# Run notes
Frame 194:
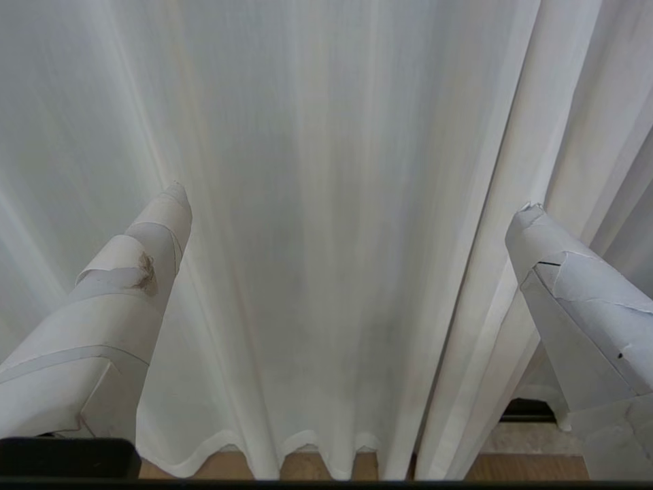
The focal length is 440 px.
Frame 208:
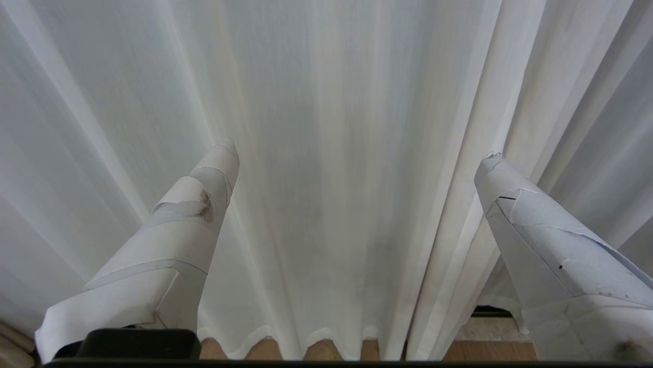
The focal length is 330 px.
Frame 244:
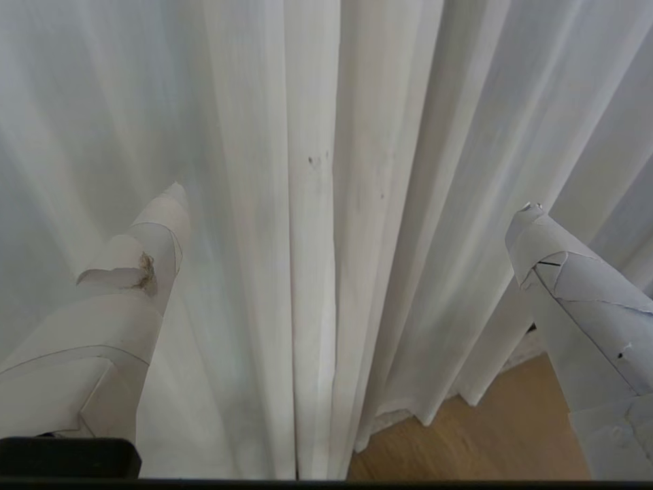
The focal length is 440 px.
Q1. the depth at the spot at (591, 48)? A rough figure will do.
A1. 54 centimeters

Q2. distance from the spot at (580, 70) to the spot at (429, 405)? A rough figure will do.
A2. 92 centimeters

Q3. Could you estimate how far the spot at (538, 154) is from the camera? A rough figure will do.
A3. 65 centimeters

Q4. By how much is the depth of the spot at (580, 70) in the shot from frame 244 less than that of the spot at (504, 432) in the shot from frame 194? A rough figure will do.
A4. 58 centimeters

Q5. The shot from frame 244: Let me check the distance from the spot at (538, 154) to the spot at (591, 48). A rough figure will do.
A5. 15 centimeters

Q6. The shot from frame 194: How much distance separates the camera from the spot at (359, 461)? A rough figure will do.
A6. 104 centimeters

